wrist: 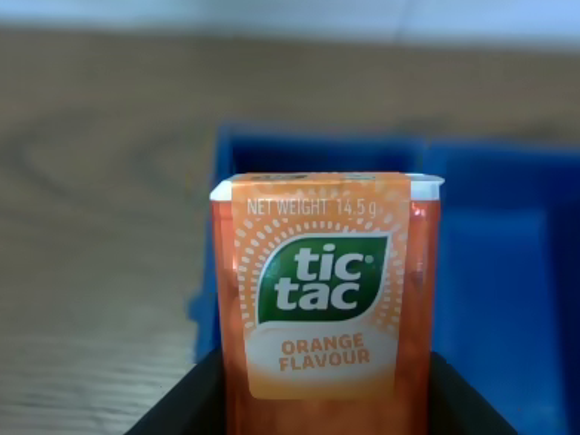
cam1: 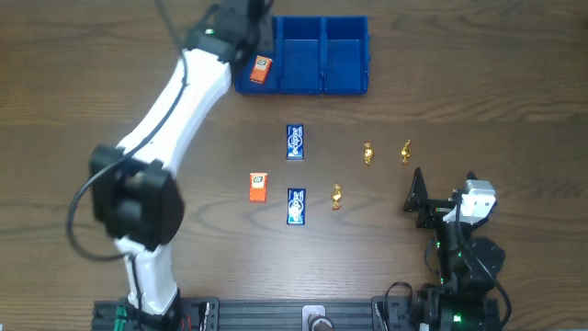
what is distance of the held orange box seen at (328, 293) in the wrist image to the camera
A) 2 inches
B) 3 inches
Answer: B
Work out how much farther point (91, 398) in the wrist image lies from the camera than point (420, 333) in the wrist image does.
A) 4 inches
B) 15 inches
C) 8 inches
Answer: C
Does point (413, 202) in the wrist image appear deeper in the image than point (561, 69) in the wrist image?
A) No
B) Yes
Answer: A
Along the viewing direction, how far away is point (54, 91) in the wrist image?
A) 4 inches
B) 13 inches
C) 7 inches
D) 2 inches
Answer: B
